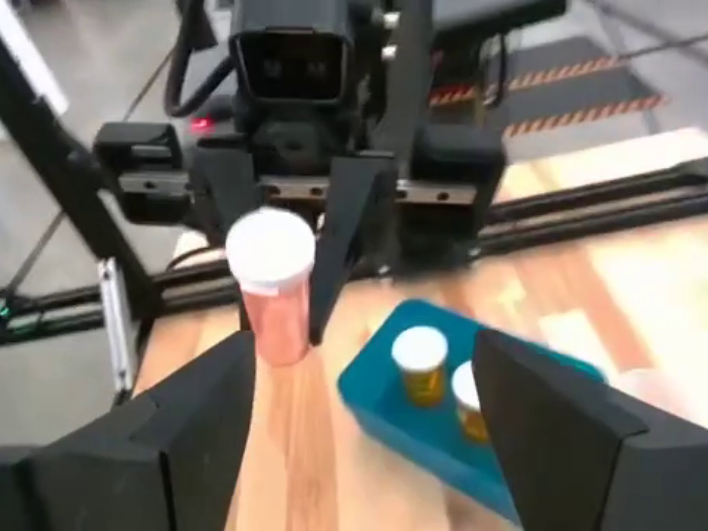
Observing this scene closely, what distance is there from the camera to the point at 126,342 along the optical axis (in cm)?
56.0

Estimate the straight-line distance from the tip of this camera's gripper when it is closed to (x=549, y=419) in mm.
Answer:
43

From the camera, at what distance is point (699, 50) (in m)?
2.734

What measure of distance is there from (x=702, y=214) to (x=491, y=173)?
528 mm

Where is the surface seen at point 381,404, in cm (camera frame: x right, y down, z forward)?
(2.4, 12.7, 43.5)

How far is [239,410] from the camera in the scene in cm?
9.1

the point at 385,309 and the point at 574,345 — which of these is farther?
the point at 385,309

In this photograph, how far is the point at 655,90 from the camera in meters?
2.490

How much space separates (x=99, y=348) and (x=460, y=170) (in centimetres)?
69.9

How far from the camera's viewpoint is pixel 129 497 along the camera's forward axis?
54 mm

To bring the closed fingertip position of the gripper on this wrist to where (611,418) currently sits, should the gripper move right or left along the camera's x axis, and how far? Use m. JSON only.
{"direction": "right", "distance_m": 0.032}

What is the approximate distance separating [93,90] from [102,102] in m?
0.247

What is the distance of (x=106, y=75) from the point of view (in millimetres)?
3489

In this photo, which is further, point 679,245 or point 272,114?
point 679,245

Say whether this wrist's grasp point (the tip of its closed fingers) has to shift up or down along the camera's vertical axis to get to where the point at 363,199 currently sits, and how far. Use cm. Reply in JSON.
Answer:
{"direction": "up", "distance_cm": 4.7}

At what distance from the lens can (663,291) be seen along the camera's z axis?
0.515 meters

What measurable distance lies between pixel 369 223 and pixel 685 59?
3.256 metres

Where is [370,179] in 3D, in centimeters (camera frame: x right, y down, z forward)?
(0.7, -3.7, 20.7)

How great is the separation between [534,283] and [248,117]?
0.433 meters

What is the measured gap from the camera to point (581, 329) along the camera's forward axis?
49.6 cm

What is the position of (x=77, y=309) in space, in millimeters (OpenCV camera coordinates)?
(-415, 65, 685)

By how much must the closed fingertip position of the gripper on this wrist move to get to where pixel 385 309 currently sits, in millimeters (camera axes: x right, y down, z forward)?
(34, 33, 471)

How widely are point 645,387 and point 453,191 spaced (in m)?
0.328

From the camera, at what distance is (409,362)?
421mm

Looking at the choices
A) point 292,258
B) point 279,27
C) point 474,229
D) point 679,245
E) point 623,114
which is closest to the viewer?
point 292,258

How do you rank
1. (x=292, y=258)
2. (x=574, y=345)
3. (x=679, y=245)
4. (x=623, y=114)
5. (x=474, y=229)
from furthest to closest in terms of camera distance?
(x=623, y=114) → (x=679, y=245) → (x=574, y=345) → (x=474, y=229) → (x=292, y=258)

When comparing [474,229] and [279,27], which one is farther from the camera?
[474,229]
